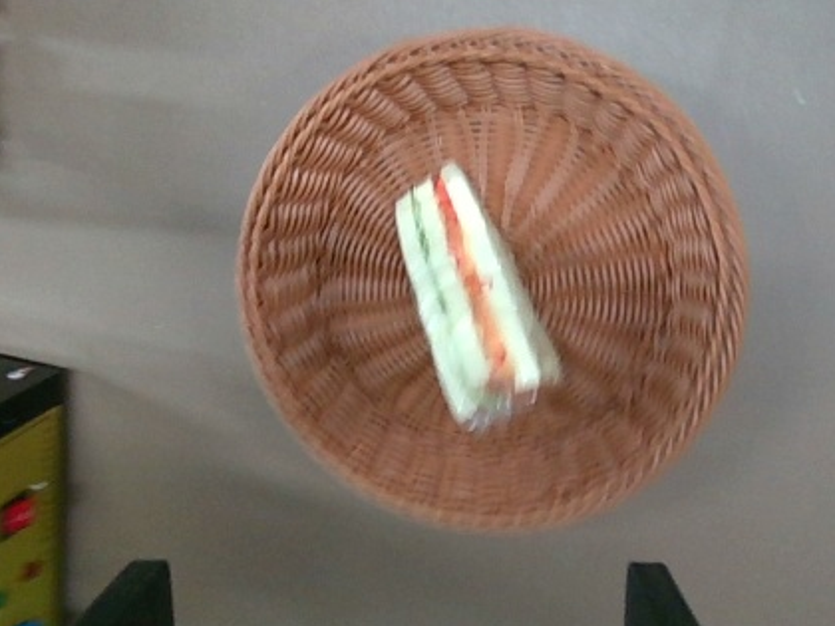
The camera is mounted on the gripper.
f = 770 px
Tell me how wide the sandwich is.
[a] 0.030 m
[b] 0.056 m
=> [b] 0.056 m
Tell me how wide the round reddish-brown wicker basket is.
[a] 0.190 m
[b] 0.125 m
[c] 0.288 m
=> [c] 0.288 m
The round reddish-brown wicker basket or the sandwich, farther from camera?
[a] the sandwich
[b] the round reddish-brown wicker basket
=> [b] the round reddish-brown wicker basket
